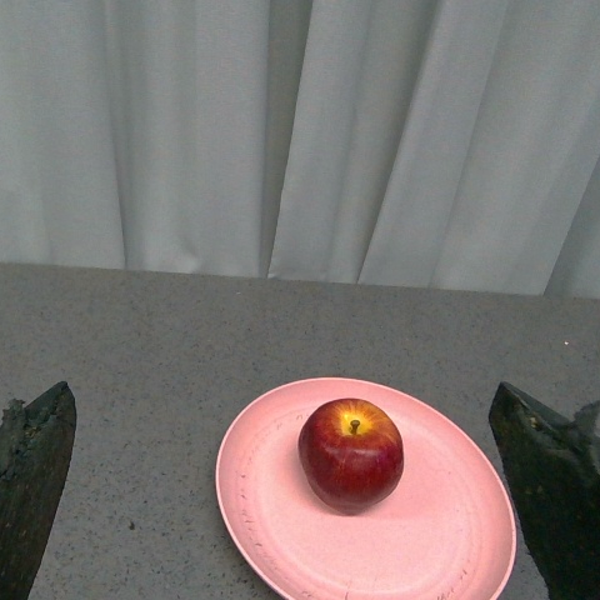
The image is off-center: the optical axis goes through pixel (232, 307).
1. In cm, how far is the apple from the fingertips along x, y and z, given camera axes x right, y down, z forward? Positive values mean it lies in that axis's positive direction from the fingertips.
(7.5, 7.9, 25.5)
